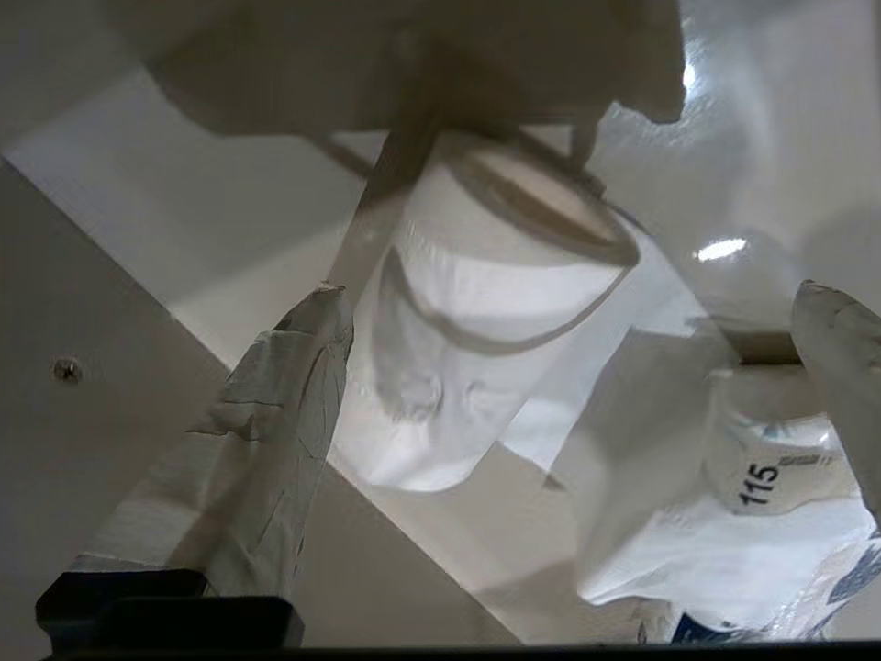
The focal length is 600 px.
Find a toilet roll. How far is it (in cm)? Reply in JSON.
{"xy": [507, 260], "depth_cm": 15.2}
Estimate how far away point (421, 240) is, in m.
0.156
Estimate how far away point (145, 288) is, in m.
0.208
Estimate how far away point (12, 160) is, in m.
0.179
